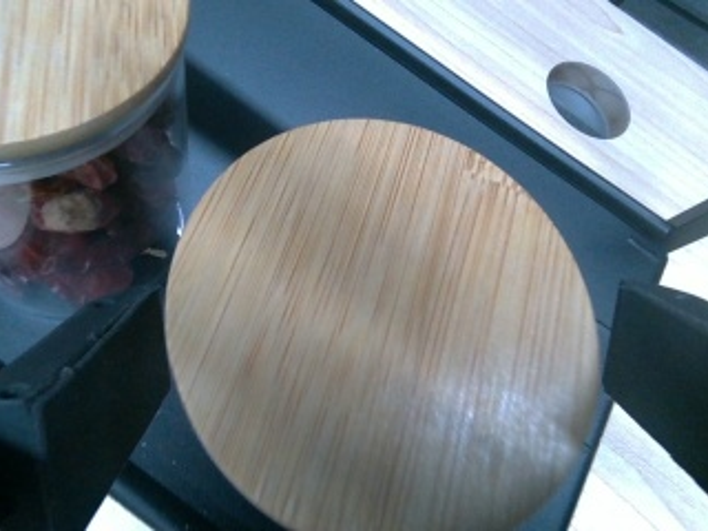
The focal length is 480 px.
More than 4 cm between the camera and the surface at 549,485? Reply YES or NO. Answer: YES.
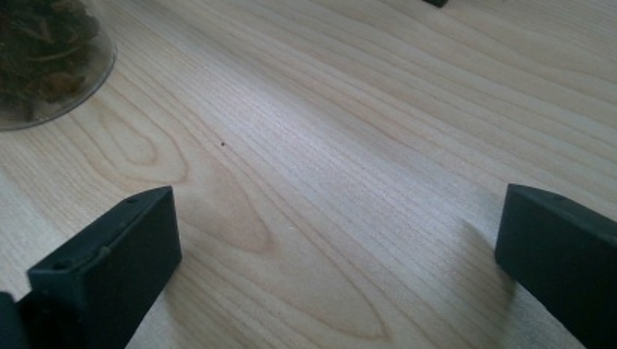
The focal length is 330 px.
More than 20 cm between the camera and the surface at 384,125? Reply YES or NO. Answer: NO.
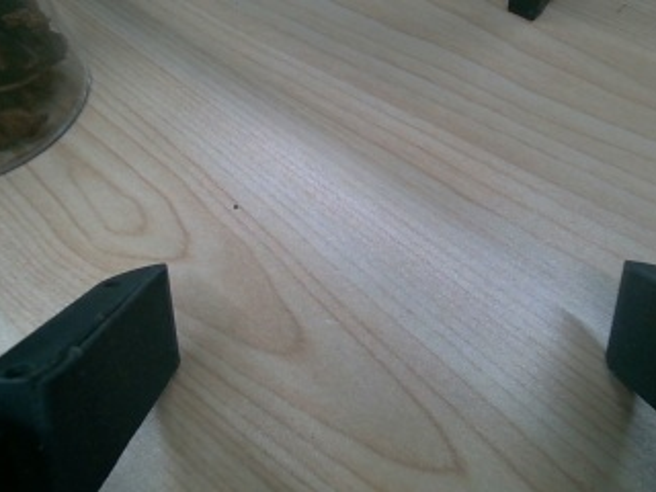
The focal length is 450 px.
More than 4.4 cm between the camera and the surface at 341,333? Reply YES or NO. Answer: YES.
